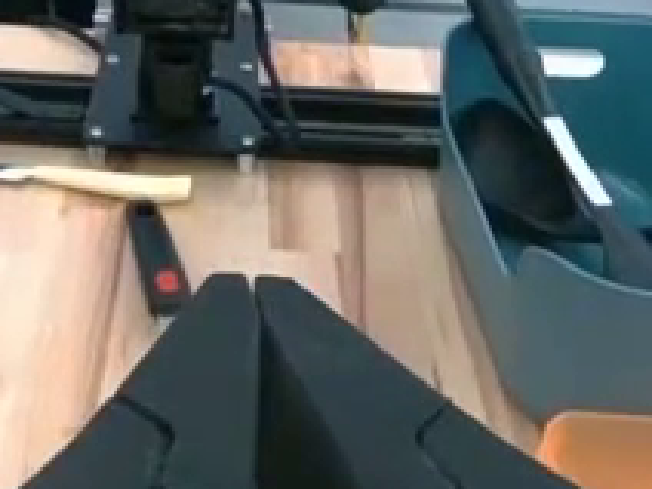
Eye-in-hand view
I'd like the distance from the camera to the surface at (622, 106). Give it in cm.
Around 72 cm.
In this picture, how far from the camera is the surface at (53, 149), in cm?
Around 70 cm.
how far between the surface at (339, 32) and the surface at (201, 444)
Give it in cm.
Around 274 cm.
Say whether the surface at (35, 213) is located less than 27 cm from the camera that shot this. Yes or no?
No.
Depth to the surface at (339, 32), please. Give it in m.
Around 2.74 m.
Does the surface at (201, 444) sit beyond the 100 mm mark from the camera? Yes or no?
No.
